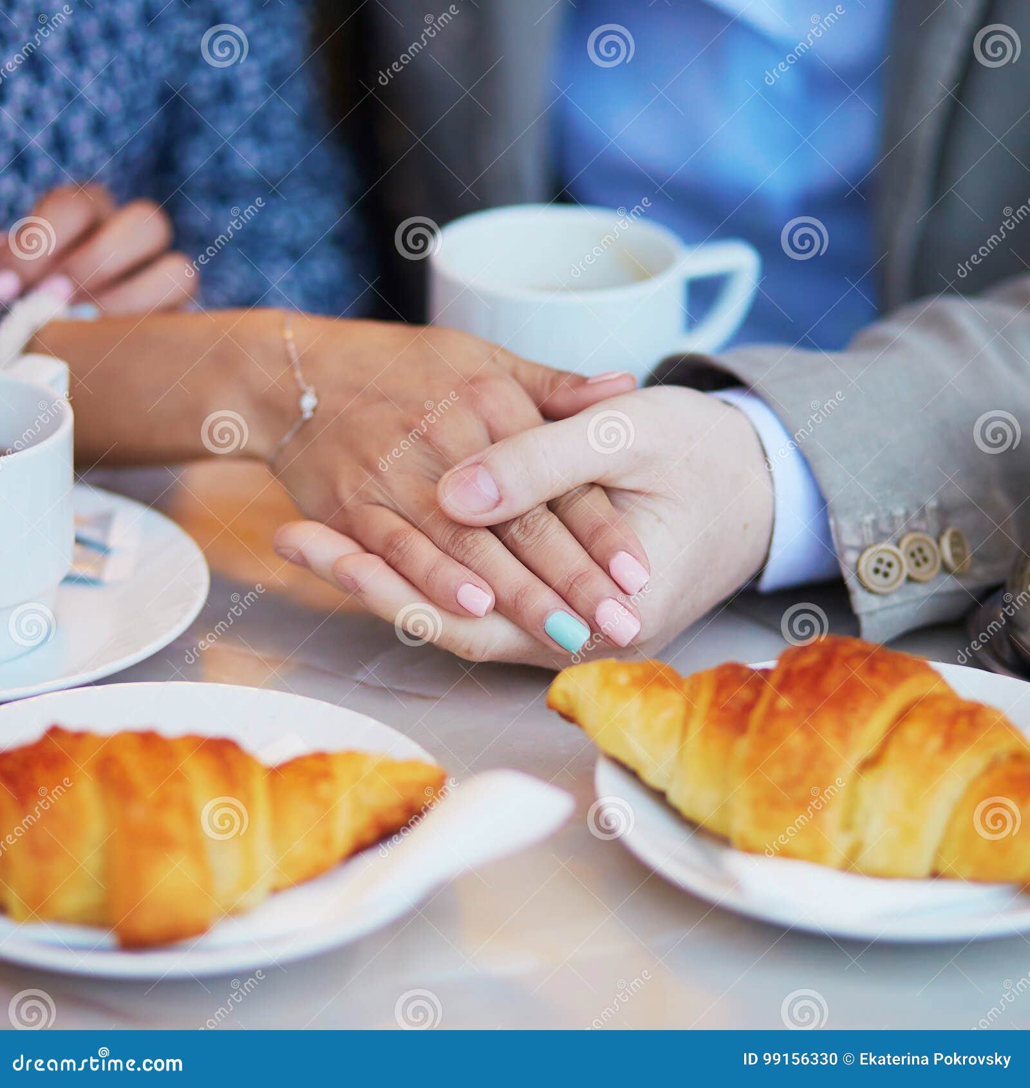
> please estimate depth for the spot at pixel 970,327
Use cm. No need to be exact.
57
> Check if the spot at pixel 7,660 is closer to camera than the white coffee cup at 585,286.
yes
> I'm wondering how far the white coffee cup at 585,286 is from the silver bracelet at 301,384. Use cm. No need to be exact.
13
> Estimate how far from the lens the silver bracelet is. Use cm. No need to be exact.
59
